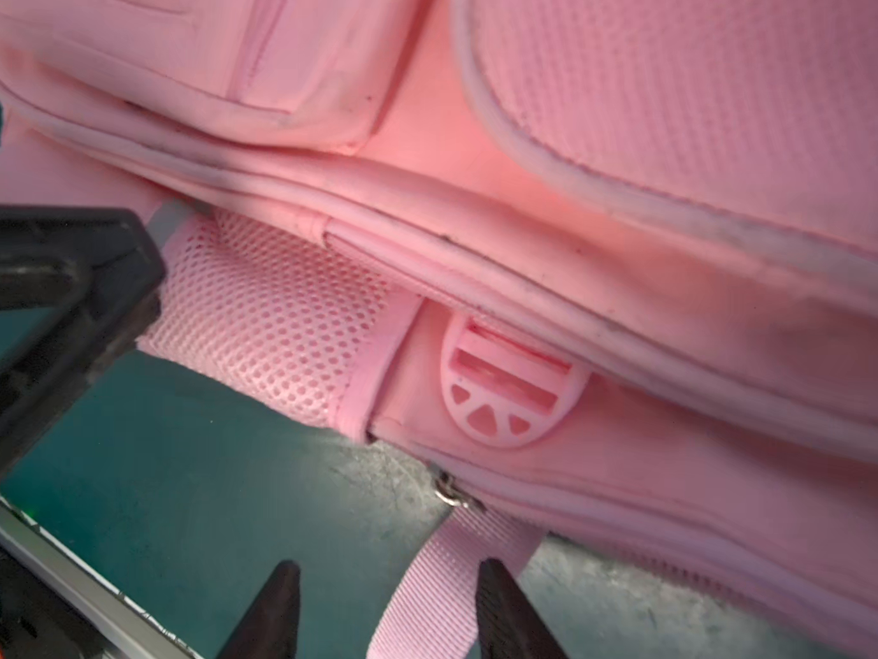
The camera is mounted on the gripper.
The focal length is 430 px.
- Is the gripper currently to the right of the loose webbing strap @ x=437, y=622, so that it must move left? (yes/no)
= No
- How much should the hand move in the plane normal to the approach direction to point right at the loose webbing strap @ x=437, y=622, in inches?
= 0.5 right / 1.1 down
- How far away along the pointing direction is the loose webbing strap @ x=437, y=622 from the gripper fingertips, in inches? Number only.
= 0.6
